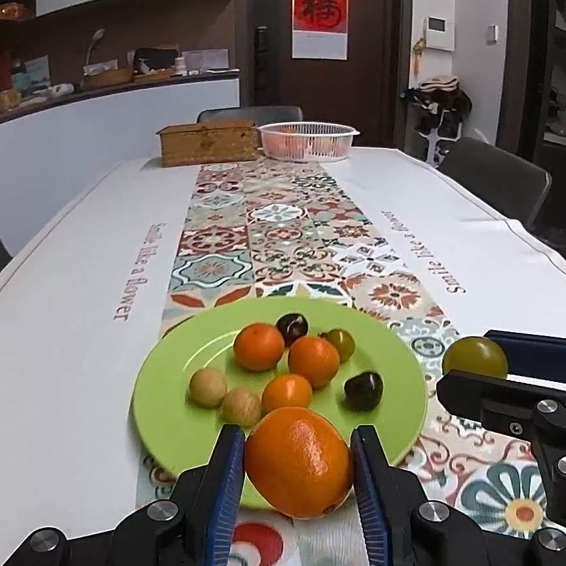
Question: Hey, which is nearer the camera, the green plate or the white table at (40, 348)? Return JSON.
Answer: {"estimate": "green plate"}

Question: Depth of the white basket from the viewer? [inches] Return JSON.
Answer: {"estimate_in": 36.2}

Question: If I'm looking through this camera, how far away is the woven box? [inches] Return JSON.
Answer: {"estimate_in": 37.3}

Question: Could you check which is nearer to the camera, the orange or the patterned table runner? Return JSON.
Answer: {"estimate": "orange"}

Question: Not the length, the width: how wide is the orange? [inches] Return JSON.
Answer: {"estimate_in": 1.3}

